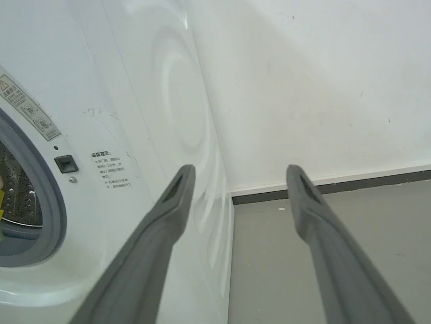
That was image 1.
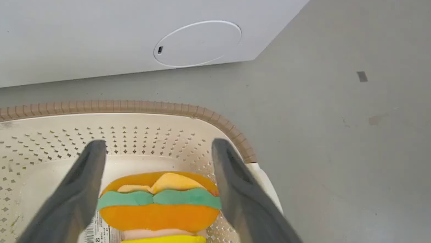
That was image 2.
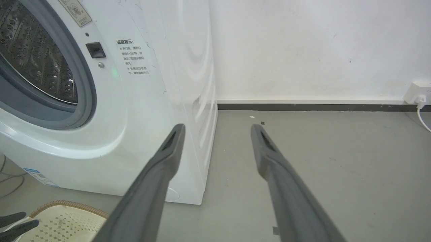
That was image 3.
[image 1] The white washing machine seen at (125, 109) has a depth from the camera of twenty-five centimetres.
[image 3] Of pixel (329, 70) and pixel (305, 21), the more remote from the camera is pixel (329, 70).
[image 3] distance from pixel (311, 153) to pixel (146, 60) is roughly sixty-six centimetres
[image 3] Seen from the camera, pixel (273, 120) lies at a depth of eighty centimetres.
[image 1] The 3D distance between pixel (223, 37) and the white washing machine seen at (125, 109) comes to fifty centimetres.
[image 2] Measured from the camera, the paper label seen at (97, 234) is thirty-three centimetres away.
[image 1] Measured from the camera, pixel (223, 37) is sixty-four centimetres away.
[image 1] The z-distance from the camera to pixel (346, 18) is fifty-eight centimetres.
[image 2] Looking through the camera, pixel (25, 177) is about thirty-one centimetres away.
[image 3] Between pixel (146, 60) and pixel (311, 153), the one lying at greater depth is pixel (311, 153).
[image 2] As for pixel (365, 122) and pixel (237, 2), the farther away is pixel (365, 122).
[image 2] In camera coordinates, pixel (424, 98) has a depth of fifty-six centimetres.
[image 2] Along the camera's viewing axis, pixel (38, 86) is thirty-six centimetres out.
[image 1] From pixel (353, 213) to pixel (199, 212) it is fifty-seven centimetres.
